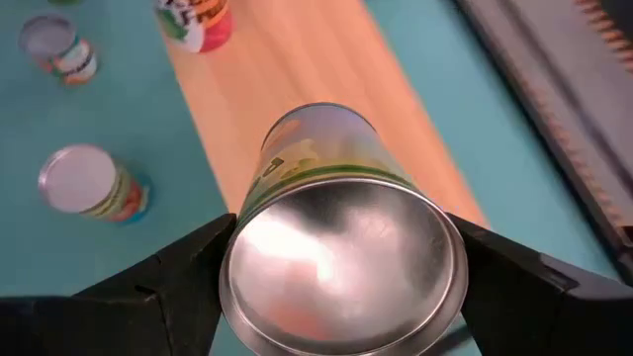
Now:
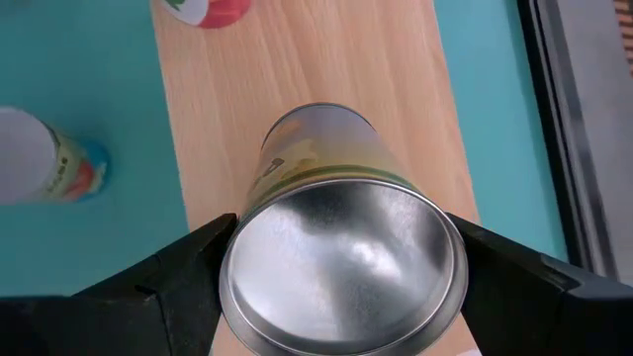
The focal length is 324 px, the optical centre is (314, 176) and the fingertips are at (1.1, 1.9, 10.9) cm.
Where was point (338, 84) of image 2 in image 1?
[319, 89]
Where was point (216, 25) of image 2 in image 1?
[212, 48]
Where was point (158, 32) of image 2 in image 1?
[175, 64]
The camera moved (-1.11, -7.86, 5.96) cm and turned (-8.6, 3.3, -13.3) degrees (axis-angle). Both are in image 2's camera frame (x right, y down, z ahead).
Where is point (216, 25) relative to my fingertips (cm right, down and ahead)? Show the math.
In image 1: (212, 48)
Lens distortion: small
With the camera's turn undone = (212, 48) rotated by (8.6, -3.3, 13.3) degrees = (224, -40)
Disparity in y = -40 − 25 = -65 px
Pixels from centre = -40 − 176 = -216 px
Depth = (focal length × move down − pixels from centre × move ahead) ÷ disparity = (324 × (-7.86) − (-216) × 5.96) ÷ (-65) = (-2546.64 − (-1287.36)) ÷ (-65) = -1259.28 ÷ (-65) = 19.4 cm
Right of the camera ≈ -5.9 cm
Down from the camera ≈ -9.2 cm
From the fingertips = (right, down, depth) − fingertips = (-5.9, -9.2, 19.4) − (1.1, 1.9, 10.9) = (-7.0, -11.1, 8.5) cm
Would closing now pinch that exact spot? no
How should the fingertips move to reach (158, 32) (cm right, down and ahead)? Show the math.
In image 1: (175, 64)
Lens distortion: small
With the camera's turn undone = (175, 64) rotated by (8.6, -3.3, 13.3) degrees = (180, -33)
Disparity in y = -33 − 32 = -65 px
Pixels from centre = -33 − 176 = -209 px
Depth = (focal length × move down − pixels from centre × move ahead) ÷ disparity = (324 × (-7.86) − (-209) × 5.96) ÷ (-65) = (-2546.64 − (-1245.64)) ÷ (-65) = -1301 ÷ (-65) = 20.0 cm
Right of the camera = (x − centre x) × depth ÷ focal length = (158 − 314) × 20.0 ÷ 324 = -9.6 cm
Down from the camera = (y − centre y) × depth ÷ focal length = (32 − 176) × 20.0 ÷ 324 = -8.9 cm
From the fingertips = (right, down, depth) − fingertips = (-9.6, -8.9, 20.0) − (1.1, 1.9, 10.9) = (-10.7, -10.8, 9.1) cm
Would closing now pinch that exact spot? no
